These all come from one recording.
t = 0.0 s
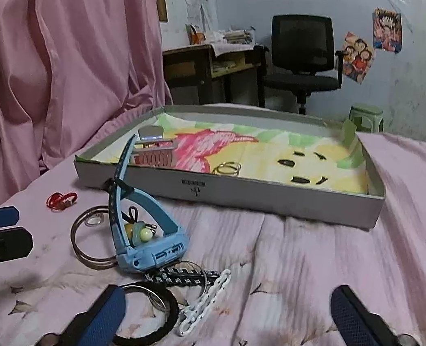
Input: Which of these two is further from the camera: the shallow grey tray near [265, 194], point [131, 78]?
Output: Point [131, 78]
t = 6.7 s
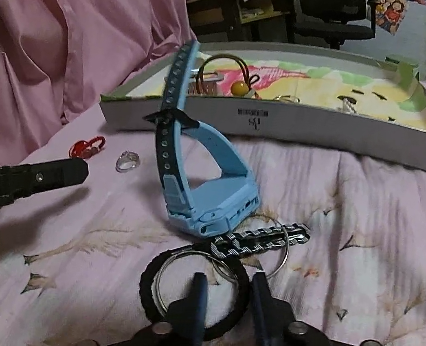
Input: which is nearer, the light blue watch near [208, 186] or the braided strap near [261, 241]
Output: The braided strap
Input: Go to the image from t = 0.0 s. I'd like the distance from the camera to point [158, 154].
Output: About 29.4 cm
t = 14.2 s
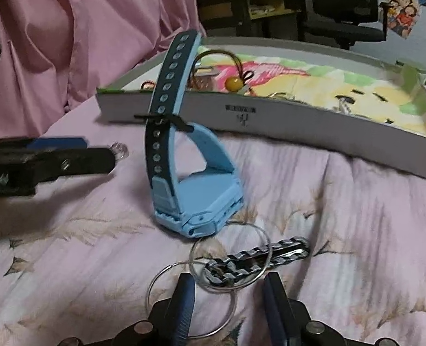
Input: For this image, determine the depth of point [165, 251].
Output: About 12.5 cm
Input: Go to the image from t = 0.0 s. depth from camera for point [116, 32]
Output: About 79.8 cm
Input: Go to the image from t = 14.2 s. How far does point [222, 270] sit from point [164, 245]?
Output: About 3.5 cm
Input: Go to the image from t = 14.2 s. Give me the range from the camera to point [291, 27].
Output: About 172.8 cm
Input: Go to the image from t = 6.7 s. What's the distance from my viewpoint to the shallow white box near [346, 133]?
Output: About 16.4 cm
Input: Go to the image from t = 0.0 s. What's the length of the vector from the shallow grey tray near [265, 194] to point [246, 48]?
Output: About 135.8 cm
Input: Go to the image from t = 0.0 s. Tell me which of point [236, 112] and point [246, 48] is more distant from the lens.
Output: Point [246, 48]
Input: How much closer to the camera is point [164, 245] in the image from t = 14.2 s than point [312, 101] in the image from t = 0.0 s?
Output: 179.5 cm
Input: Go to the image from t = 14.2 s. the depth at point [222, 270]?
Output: About 11.4 cm
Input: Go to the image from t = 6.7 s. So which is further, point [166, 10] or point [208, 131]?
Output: Point [166, 10]
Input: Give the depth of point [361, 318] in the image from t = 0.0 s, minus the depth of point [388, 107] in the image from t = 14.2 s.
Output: -16.2 cm
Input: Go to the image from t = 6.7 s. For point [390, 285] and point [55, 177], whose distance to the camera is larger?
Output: Point [55, 177]
